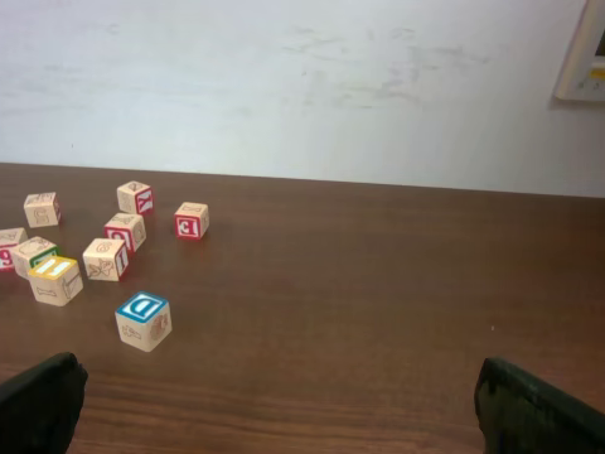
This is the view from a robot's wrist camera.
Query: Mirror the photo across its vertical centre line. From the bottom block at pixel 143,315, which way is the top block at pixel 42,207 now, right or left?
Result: right
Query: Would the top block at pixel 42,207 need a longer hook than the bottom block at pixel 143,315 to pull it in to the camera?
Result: yes
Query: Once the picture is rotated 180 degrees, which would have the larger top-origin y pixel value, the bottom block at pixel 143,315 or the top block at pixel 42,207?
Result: the top block
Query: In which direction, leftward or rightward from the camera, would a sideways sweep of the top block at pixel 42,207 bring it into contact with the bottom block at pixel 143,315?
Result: rightward
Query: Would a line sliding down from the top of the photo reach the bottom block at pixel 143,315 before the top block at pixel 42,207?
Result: no
